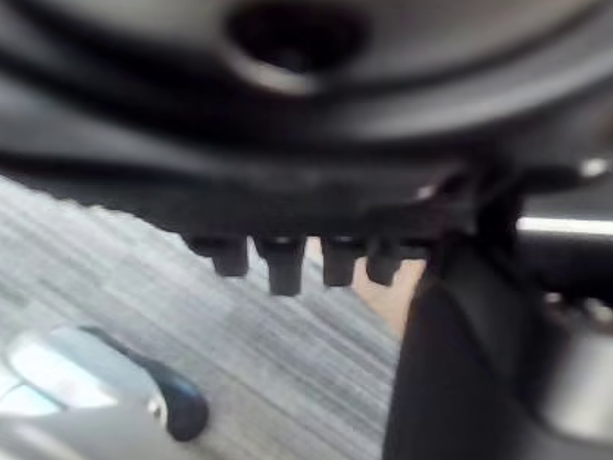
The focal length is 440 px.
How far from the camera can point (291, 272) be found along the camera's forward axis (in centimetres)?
14.9

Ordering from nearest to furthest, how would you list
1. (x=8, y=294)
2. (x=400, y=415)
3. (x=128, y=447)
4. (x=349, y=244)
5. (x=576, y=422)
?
(x=576, y=422), (x=400, y=415), (x=349, y=244), (x=128, y=447), (x=8, y=294)

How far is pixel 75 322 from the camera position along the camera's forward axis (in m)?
0.549

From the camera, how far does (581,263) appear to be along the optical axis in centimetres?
4.6

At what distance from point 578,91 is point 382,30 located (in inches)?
0.79

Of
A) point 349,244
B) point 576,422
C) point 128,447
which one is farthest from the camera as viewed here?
point 128,447

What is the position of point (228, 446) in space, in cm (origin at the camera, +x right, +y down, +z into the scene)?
(-9.7, 26.8, 51.4)

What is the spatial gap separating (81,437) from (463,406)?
0.392ft

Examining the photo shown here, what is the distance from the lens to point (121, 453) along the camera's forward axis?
130 millimetres

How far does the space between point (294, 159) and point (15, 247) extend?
25.28 inches

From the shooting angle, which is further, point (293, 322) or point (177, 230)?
point (293, 322)

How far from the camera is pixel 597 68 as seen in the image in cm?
4.3

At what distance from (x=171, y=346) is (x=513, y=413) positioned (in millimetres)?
564

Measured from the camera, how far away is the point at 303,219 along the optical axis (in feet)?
0.203

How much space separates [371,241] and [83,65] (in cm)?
5.6

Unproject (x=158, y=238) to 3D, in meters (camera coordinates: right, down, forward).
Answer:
(-0.199, 0.015, 0.605)

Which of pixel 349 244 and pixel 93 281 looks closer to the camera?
pixel 349 244

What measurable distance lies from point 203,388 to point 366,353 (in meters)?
0.220

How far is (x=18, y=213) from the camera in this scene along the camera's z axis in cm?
59.2

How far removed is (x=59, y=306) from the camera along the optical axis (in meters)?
0.554

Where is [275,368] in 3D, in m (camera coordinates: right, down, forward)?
(-0.041, 0.183, 0.558)

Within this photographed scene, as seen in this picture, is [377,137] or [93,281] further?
[93,281]

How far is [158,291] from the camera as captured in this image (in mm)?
578
